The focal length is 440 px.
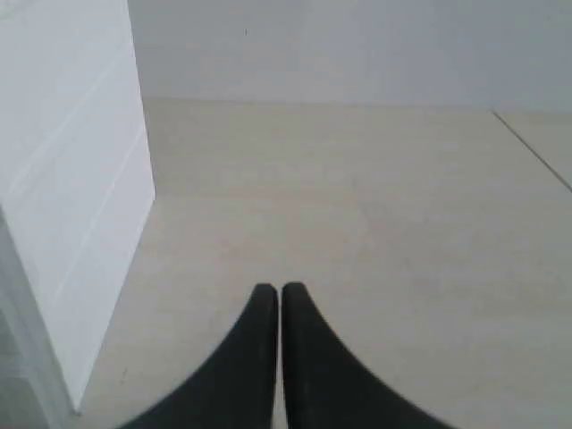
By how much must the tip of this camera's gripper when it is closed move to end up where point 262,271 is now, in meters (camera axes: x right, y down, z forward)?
(-0.019, 0.034, 0.260)

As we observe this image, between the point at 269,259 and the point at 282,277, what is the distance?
0.082 ft

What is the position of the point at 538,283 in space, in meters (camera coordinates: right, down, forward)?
(0.221, 0.077, 0.387)

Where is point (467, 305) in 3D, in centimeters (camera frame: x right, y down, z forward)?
(14.9, 9.0, 36.2)

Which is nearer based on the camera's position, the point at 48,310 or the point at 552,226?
the point at 48,310

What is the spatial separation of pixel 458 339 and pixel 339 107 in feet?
1.429

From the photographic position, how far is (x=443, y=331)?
0.338 m

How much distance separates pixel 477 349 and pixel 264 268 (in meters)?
0.176

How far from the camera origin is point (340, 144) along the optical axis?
587 mm

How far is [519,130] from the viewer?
0.649 metres

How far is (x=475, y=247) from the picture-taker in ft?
1.387

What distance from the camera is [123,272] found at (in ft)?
1.198

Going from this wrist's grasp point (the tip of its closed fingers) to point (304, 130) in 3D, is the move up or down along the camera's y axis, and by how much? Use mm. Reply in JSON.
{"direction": "up", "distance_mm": 121}

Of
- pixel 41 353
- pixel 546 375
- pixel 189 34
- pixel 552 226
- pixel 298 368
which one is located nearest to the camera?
pixel 298 368

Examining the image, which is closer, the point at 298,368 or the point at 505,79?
the point at 298,368

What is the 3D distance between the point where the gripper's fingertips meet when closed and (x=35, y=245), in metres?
0.157

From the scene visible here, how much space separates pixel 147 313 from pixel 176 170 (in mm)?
212

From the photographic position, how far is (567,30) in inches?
25.18

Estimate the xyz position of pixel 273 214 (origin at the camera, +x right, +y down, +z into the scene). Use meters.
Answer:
(-0.011, 0.020, 0.449)

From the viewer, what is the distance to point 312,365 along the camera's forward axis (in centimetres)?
7.7

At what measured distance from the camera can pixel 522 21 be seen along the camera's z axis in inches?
24.74

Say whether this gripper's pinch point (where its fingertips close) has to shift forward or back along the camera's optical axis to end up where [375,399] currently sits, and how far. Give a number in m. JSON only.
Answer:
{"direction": "back", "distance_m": 0.053}

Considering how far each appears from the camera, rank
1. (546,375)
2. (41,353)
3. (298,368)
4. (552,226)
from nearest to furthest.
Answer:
(298,368)
(41,353)
(546,375)
(552,226)

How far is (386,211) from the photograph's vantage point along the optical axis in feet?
1.521

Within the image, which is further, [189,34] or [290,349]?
[189,34]

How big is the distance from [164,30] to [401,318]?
1.662 ft
